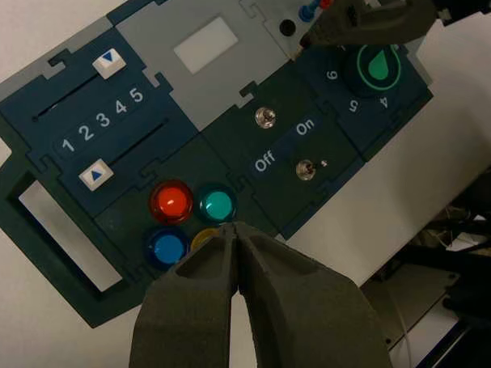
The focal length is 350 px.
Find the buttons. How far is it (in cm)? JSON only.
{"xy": [171, 201], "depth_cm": 24.5}
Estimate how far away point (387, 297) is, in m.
0.564
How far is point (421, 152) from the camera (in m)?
0.416
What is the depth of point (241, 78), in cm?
27.3
